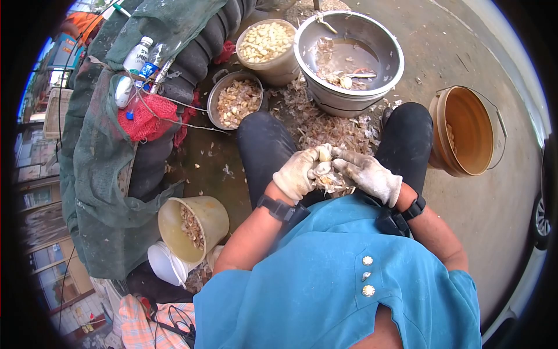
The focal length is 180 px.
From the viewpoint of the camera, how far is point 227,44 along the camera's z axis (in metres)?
0.777

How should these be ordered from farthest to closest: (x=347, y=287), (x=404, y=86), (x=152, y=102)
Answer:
(x=404, y=86) > (x=152, y=102) > (x=347, y=287)

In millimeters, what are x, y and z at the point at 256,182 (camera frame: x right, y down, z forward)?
(-64, 10, 407)

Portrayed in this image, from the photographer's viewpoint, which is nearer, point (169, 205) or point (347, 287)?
point (347, 287)

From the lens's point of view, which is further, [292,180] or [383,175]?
[292,180]

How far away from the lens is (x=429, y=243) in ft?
0.730

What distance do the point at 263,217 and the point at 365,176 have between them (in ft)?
0.638

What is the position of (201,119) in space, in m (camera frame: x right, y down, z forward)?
(-0.481, -0.334, 0.908)

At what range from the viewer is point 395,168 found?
1.104ft

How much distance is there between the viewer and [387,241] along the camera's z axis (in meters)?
0.226

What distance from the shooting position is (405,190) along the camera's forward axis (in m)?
0.254

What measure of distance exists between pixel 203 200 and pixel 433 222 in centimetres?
87.0

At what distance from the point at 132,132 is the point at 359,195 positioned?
1.945 ft

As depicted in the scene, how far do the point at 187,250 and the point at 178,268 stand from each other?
17.3 centimetres

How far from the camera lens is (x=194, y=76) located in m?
0.579

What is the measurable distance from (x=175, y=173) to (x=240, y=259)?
929 mm

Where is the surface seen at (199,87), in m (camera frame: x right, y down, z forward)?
(-0.517, -0.548, 0.889)

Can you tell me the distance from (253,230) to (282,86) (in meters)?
0.719

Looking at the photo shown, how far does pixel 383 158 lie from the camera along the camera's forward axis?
36.9 cm

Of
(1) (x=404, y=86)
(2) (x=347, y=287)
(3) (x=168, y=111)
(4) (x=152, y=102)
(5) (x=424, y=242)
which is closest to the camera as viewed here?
(2) (x=347, y=287)

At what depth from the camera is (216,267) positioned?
30.1 centimetres

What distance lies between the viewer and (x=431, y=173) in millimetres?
670
